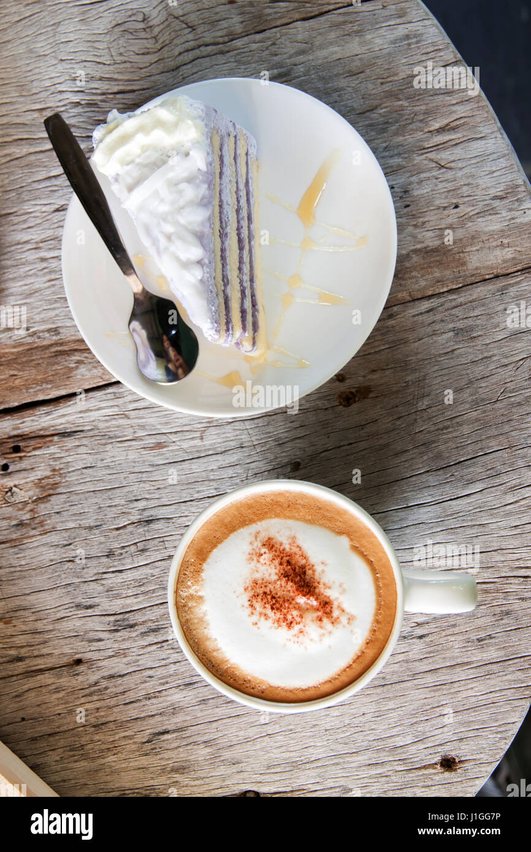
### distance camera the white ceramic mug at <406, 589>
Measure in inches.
About 14.6in.

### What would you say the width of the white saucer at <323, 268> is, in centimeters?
About 16.3cm.

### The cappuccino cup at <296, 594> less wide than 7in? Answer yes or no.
Yes.

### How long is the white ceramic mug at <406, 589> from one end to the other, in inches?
About 5.3in.

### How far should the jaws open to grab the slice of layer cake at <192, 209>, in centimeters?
About 5.8cm.

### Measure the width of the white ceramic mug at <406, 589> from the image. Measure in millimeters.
About 92mm.

